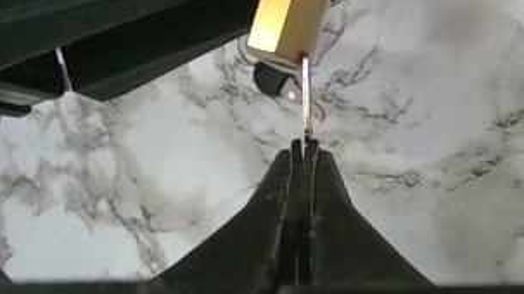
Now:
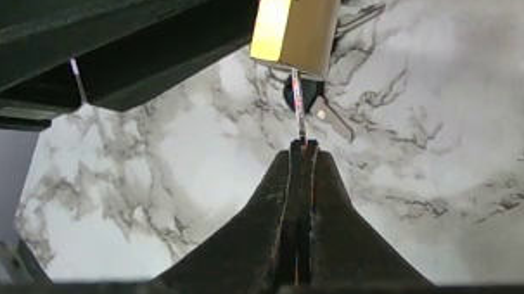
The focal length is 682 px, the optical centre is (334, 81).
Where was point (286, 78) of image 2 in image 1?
[255, 63]
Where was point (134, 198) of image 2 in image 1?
[98, 189]
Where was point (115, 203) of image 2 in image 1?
[77, 196]
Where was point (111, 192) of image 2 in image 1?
[74, 186]
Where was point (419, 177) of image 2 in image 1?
[390, 151]
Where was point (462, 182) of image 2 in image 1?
[433, 153]
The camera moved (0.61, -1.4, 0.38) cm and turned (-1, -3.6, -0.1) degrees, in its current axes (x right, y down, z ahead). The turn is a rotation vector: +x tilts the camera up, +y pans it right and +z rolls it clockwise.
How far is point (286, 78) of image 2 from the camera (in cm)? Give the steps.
Match in image 1: (255, 63)
Lens distortion: small
Corrected for the turn = (255, 63) rotated by (1, 3.6, 0.1) degrees = (298, 51)
Shift in y = 51 - 78 = -27 px
Pixels from centre = 51 - 81 = -30 px
Depth = (focal length × move down - pixels from centre × move ahead) / shift = (682 × (-1.4) - (-30) × 0.38) / (-27) = (-954.8 - (-11.4)) / (-27) = -943.4 / (-27) = 34.9 cm
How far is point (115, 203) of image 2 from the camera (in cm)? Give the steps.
Match in image 1: (77, 196)
Lens distortion: small
Corrected for the turn = (77, 196) rotated by (1, 3.6, 0.1) degrees = (125, 181)
Shift in y = 181 - 203 = -22 px
Pixels from centre = 181 - 81 = 100 px
Depth = (focal length × move down - pixels from centre × move ahead) / shift = (682 × (-1.4) - 100 × 0.38) / (-22) = (-954.8 - 38) / (-22) = -992.8 / (-22) = 45.1 cm
